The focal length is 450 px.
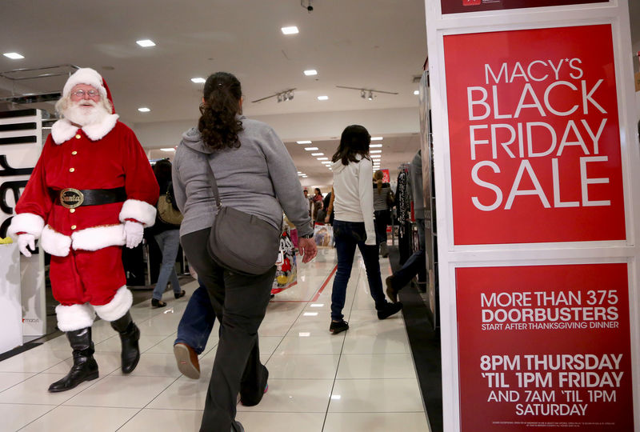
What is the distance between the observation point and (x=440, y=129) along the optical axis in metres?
1.33

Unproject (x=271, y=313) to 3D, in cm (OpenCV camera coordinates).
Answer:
(-42, 84, 390)

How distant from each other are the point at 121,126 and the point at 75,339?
1.20m

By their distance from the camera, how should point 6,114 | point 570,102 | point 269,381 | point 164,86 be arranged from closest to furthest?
point 570,102, point 269,381, point 6,114, point 164,86

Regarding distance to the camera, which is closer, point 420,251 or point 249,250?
point 249,250

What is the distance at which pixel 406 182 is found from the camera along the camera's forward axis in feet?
17.0

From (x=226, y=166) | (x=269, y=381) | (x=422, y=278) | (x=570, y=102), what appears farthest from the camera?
(x=422, y=278)

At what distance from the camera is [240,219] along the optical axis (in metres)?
1.55

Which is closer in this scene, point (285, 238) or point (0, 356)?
point (0, 356)

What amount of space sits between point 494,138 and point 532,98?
16cm

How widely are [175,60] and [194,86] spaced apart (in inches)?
64.4

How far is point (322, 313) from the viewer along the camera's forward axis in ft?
12.6

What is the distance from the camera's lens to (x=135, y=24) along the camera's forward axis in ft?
20.2

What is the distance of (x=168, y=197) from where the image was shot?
400cm

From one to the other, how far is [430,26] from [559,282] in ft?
2.74

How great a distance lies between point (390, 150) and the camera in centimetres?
1772

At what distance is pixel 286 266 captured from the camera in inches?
159

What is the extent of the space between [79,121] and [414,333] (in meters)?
2.45

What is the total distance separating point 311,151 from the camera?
17.3m

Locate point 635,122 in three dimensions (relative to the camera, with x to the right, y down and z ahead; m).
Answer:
(0.90, -0.27, 1.29)

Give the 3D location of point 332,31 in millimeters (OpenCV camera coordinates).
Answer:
(181, -2692, 6598)

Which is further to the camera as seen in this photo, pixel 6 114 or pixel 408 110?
pixel 408 110

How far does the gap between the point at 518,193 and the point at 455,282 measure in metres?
0.32
